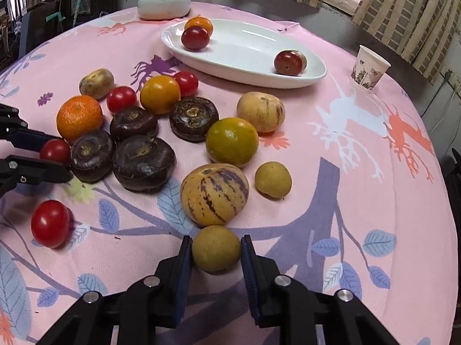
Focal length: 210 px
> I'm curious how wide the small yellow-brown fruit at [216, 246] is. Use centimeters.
That'd be about 2.7 cm.
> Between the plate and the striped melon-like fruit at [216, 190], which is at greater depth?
The plate, by depth.
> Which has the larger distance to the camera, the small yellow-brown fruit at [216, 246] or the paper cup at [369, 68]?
The paper cup is further.
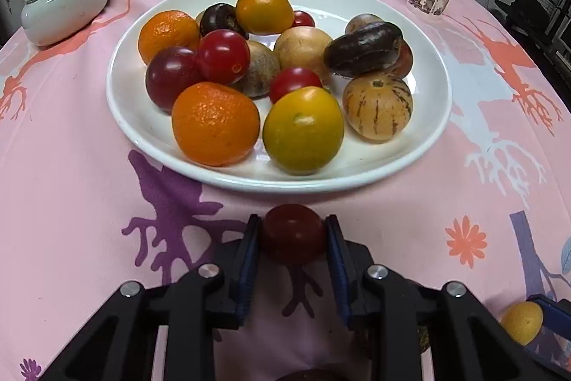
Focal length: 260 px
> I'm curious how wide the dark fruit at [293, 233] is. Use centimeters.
That'd be about 2.8 cm.
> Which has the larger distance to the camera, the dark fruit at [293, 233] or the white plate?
The white plate is further.
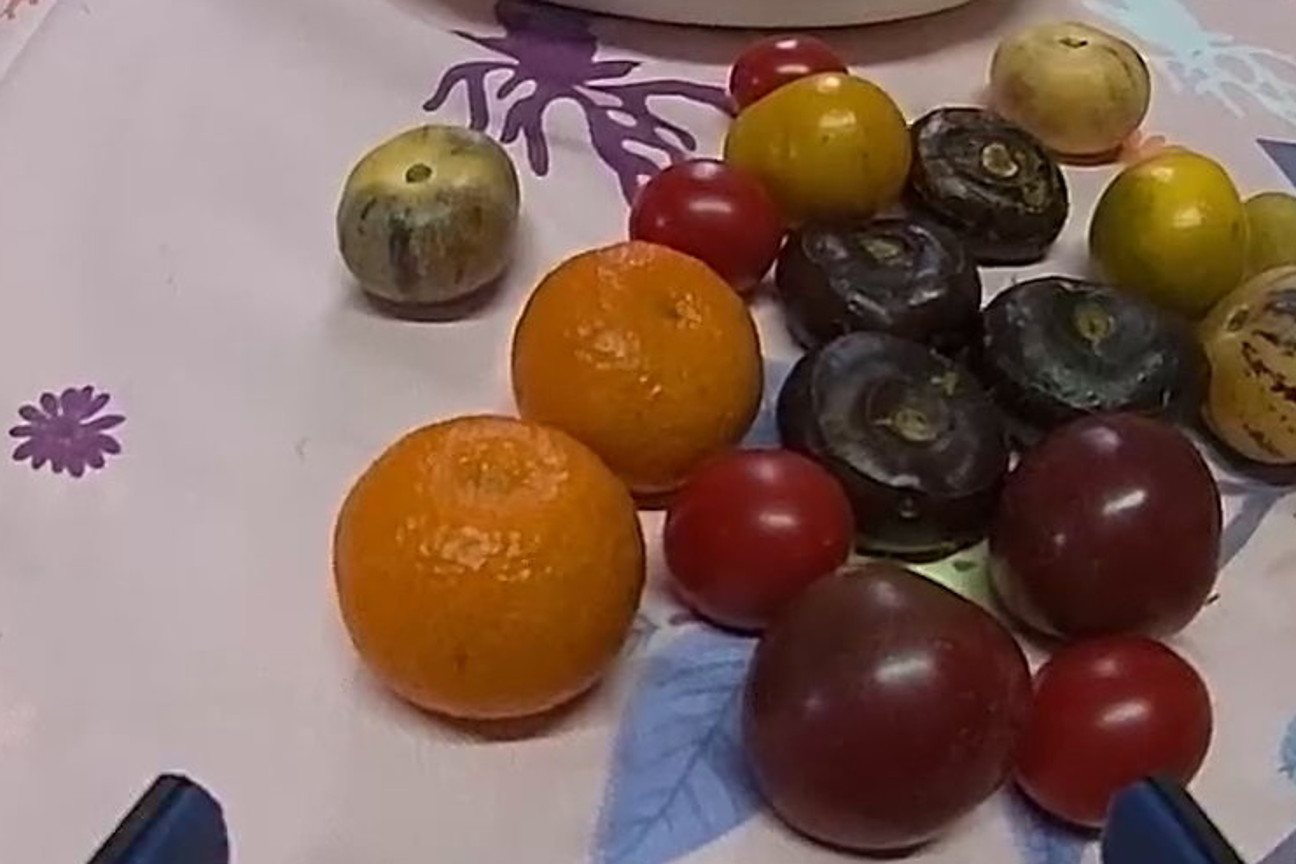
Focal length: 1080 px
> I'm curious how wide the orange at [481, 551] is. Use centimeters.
That'd be about 4.5 cm.
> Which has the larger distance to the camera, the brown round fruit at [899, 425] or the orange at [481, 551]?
The brown round fruit is further.
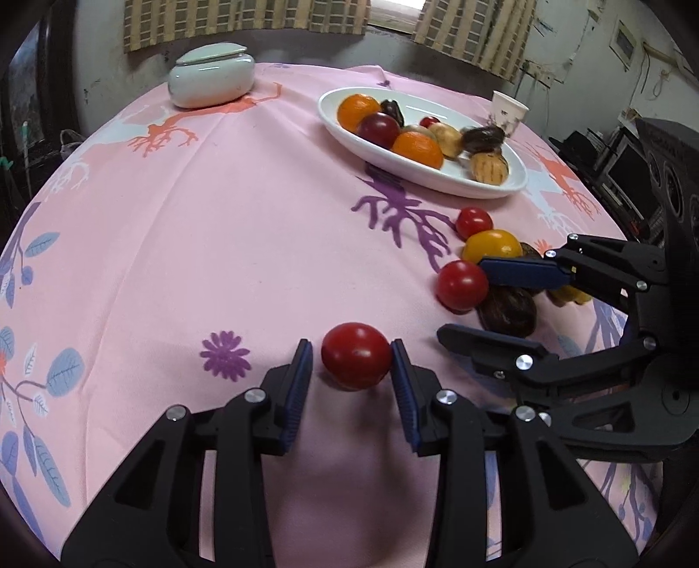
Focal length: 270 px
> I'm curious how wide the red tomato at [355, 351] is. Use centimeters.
That'd be about 2.7 cm.
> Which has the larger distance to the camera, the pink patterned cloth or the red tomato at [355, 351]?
The pink patterned cloth is further.
